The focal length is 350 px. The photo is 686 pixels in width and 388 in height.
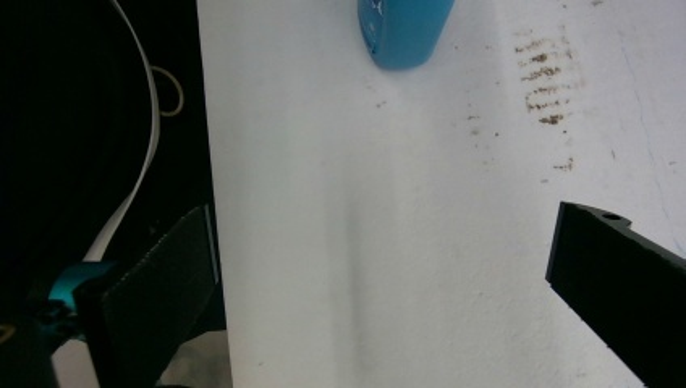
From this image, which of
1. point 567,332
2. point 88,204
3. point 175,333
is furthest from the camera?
point 88,204

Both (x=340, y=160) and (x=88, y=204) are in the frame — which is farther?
(x=88, y=204)

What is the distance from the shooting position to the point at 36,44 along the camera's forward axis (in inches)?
10.30

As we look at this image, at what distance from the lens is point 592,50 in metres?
0.25

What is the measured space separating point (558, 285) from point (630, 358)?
0.02 m

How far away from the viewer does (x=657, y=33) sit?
0.25 meters

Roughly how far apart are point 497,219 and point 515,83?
97mm

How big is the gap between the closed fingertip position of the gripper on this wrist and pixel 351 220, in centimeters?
12.6

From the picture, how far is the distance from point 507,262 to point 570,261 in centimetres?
15.3

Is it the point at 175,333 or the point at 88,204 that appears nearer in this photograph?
the point at 175,333

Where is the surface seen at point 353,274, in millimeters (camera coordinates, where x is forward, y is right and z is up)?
(234, 7, -54)

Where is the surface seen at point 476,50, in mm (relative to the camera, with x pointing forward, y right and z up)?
(250, 96, 102)

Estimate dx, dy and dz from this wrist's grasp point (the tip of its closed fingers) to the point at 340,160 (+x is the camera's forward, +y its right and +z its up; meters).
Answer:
(0.131, -0.010, 0.029)

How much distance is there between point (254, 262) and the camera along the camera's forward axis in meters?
0.24

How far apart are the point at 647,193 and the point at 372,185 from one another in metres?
0.18

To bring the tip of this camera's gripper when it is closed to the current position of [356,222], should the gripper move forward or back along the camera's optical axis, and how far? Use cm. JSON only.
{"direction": "forward", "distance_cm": 12.5}

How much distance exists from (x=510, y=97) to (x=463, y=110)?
0.113 ft

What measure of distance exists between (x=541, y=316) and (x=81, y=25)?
39.5 cm

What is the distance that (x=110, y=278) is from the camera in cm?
6.1

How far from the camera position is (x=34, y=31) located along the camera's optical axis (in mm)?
262

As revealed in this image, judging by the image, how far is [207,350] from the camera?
0.24 meters

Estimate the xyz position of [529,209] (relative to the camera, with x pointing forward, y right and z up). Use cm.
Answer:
(23.6, 12.6, -1.1)

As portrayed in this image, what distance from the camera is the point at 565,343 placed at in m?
0.23

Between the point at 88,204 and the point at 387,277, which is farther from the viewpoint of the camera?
the point at 88,204

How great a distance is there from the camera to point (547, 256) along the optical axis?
0.760 ft

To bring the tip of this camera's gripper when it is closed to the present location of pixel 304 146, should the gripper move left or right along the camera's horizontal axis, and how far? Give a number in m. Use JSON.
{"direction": "left", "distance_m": 0.035}

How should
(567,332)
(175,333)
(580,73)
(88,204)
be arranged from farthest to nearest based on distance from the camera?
(88,204) > (580,73) > (567,332) > (175,333)
